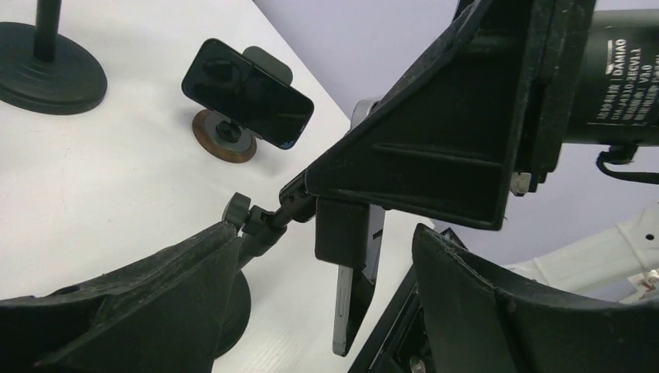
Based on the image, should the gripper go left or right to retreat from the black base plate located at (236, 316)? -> right
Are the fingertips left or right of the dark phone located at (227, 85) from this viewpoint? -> right
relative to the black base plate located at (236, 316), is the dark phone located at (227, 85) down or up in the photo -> up
